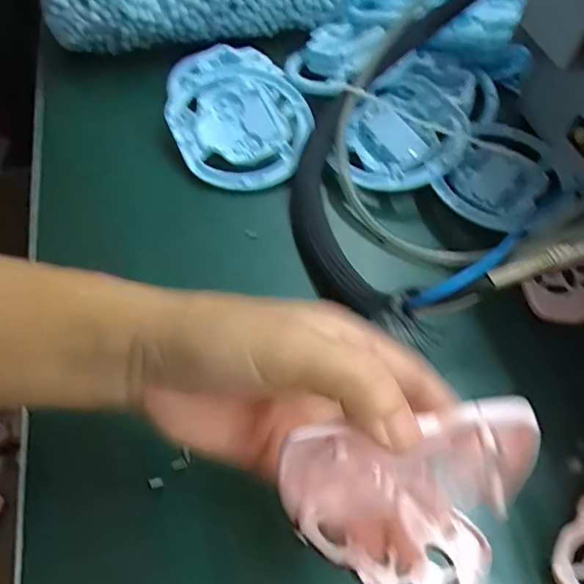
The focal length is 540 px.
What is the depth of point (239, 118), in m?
0.404
